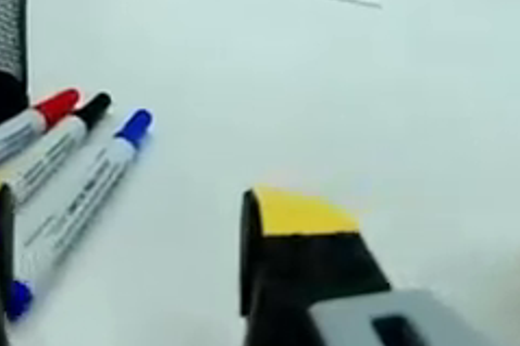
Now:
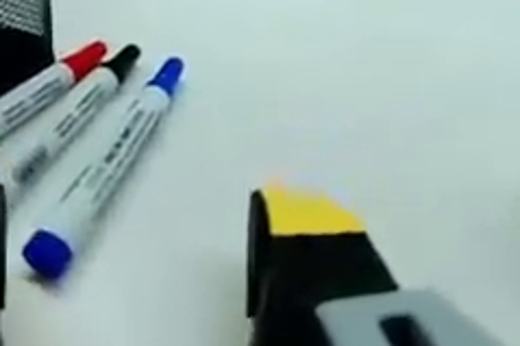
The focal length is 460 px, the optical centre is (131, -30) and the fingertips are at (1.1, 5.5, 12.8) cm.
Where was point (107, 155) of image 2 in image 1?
[70, 206]
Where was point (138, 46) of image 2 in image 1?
[109, 95]
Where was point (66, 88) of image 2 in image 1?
[37, 134]
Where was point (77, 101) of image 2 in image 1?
[47, 148]
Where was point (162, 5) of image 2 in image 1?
[139, 49]
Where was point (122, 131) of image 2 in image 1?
[87, 183]
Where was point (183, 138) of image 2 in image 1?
[146, 190]
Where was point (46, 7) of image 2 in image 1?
[23, 50]
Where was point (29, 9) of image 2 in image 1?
[7, 51]
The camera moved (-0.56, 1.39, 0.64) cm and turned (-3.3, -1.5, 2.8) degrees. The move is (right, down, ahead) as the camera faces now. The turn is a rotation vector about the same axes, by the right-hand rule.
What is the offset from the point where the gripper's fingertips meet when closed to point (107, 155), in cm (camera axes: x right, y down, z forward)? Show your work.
Match in image 1: (70, 206)
Lens distortion: too large to triangulate
Depth by eye ~ 15.5 cm
Right of the camera ~ -0.8 cm
Down from the camera ~ 6.6 cm
From the fingertips = (right, down, depth) - fingertips = (-0.8, 6.6, 15.5) - (1.1, 5.5, 12.8) = (-1.9, 1.1, 2.7) cm
Is that point where the fingertips would close? no
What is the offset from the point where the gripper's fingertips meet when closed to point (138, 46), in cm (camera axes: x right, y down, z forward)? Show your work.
Match in image 1: (109, 95)
Lens distortion: too large to triangulate
Depth by eye ~ 24.2 cm
Right of the camera = (x - centre x) * depth / focal length = (138 - 131) * 24.2 / 460 = 0.4 cm
Down from the camera = (y - centre y) * depth / focal length = (46 - (-30)) * 24.2 / 460 = 4.0 cm
From the fingertips = (right, down, depth) - fingertips = (0.4, 4.0, 24.2) - (1.1, 5.5, 12.8) = (-0.7, -1.5, 11.4) cm
Is that point where the fingertips would close? no
